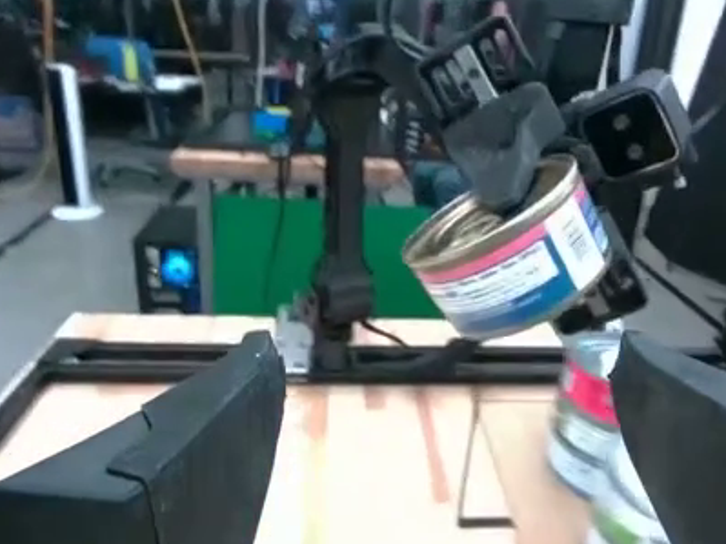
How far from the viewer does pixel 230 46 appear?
460.2cm

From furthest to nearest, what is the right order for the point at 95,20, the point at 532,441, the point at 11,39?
the point at 95,20 → the point at 11,39 → the point at 532,441

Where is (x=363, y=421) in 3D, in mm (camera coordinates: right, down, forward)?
(1, 186, 740)

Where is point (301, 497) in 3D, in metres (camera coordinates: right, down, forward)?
(-0.064, 0.235, 0.621)

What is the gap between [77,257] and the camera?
332.0cm

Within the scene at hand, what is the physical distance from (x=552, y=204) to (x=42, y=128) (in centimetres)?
500.4

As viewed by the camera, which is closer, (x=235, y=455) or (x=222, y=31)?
(x=235, y=455)

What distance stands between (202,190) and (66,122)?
225.9 centimetres

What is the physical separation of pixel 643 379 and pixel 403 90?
0.501 m

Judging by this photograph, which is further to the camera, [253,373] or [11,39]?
[11,39]

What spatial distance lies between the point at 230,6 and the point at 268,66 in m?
1.576

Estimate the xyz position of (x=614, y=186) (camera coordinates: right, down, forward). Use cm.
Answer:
(14.4, -4.9, 32.9)

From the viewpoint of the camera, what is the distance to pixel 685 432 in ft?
0.265

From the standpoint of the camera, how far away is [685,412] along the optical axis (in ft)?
0.264

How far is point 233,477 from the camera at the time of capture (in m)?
0.082

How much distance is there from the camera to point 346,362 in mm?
815

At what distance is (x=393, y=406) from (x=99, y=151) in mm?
4545

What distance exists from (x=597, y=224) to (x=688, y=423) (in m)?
0.189

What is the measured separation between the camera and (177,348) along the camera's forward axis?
853 mm

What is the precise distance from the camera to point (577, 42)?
1.157ft

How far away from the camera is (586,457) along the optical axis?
419 millimetres

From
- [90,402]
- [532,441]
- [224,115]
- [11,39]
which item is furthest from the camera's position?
[11,39]

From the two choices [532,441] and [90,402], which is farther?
[90,402]
